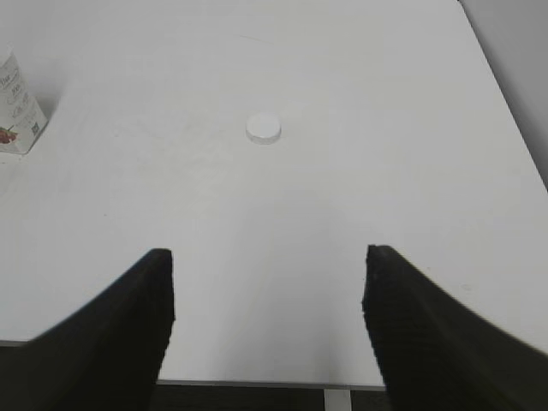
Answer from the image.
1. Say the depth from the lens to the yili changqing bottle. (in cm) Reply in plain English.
About 40.8 centimetres.
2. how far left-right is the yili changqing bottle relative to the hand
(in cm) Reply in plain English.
23.8 centimetres to the left, approximately.
